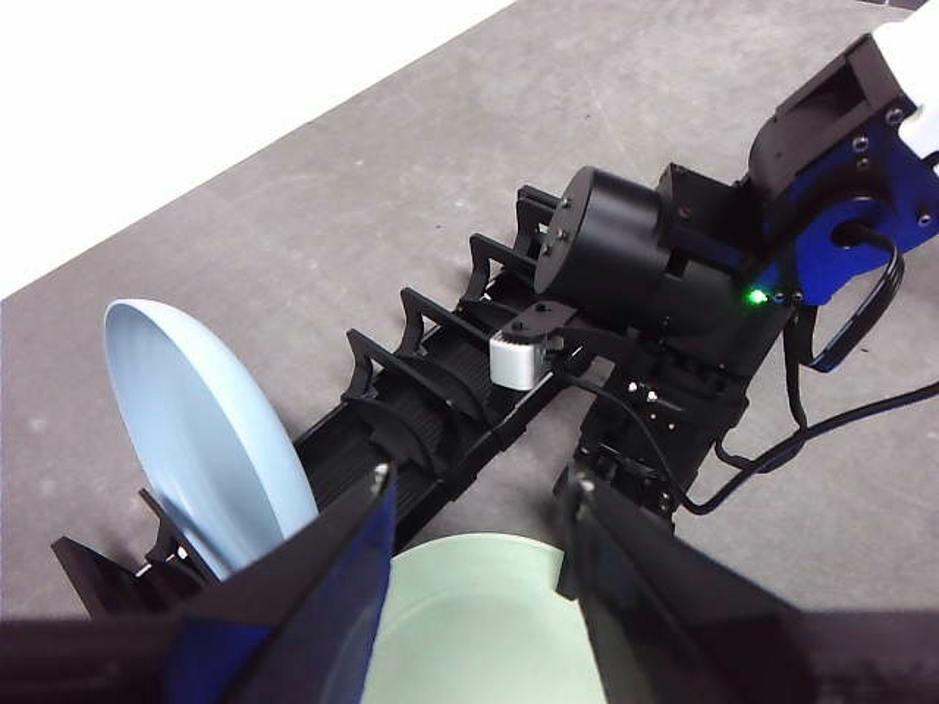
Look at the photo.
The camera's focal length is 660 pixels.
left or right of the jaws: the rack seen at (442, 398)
Left.
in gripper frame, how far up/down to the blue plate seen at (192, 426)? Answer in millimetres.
111 mm down.
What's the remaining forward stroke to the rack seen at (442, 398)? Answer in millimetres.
274 mm.
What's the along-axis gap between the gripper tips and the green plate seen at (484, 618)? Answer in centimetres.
20.6 cm.
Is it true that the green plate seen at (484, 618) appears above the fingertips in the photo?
No.
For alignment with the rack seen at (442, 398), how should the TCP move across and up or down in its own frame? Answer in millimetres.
25 mm left and 101 mm down.
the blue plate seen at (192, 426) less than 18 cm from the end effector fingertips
No.
